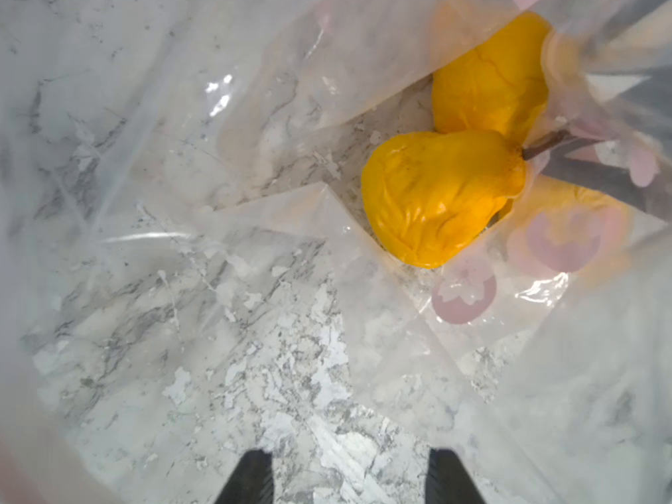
Operator: How far ahead of your fingertips is the pear located at (442,203), counting only the way the gripper faces? (in inches)
Robot: 5.1
Operator: Are the gripper and the pear located at (442,203) aligned to within 1 inch? (Y/N)
Robot: N
